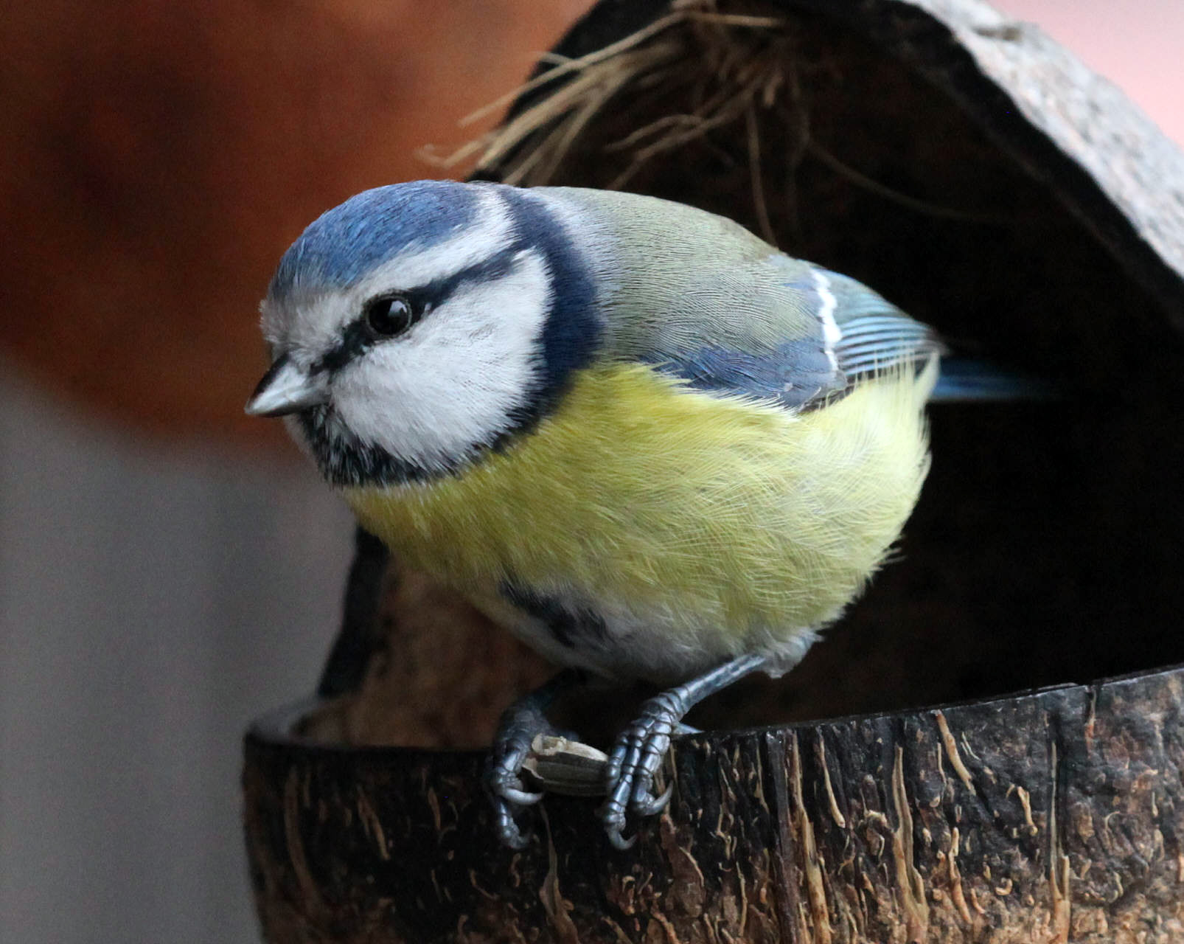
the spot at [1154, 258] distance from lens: 6.4 inches
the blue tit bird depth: 6.1 inches
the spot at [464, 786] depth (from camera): 5.8 inches
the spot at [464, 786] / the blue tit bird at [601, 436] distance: 1.3 inches
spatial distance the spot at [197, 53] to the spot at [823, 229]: 3.2 inches
